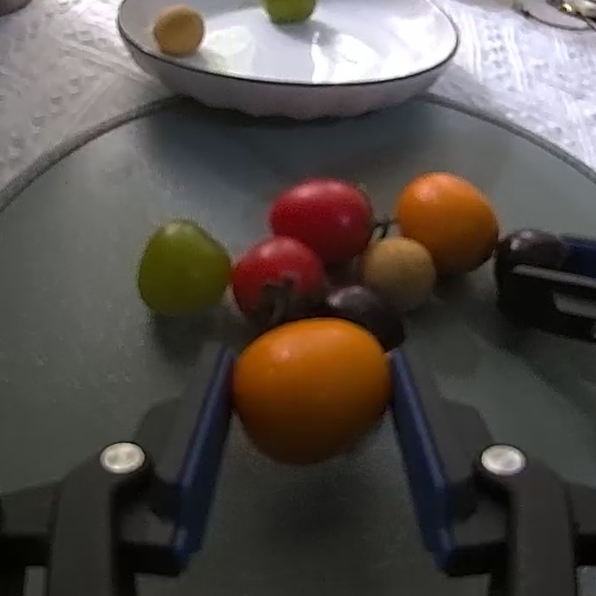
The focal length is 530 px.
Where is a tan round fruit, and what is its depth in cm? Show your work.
Location: (401, 273)
Edges: (371, 247), (431, 294)
Size in the image = √((431 − 371)² + (294 − 247)²) = 76 px
Physical size ≈ 2.4 cm
Distance from the camera = focal length × physical size / size in the image = 530 × 2.4 / 76 = 16.7 cm
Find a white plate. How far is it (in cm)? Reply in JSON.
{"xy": [399, 80], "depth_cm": 20.7}
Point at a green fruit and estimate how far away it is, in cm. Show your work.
Location: (181, 269)
Edges: (176, 318), (190, 221)
Size in the image = √((190 − 176)² + (318 − 221)²) = 98 px
Physical size ≈ 2.9 cm
Distance from the camera = focal length × physical size / size in the image = 530 × 2.9 / 98 = 15.7 cm
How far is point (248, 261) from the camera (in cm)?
15.0
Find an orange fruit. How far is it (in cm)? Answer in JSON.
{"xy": [313, 390], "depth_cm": 10.3}
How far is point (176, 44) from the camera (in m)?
0.246
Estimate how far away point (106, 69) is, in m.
0.256
